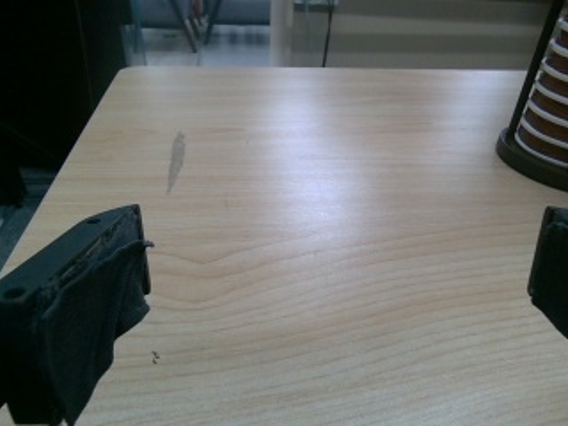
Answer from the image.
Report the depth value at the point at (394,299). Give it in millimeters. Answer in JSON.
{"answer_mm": 179}
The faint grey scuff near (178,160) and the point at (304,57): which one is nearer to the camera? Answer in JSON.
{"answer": "faint grey scuff near (178,160)"}
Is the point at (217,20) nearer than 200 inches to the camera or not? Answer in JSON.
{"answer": true}
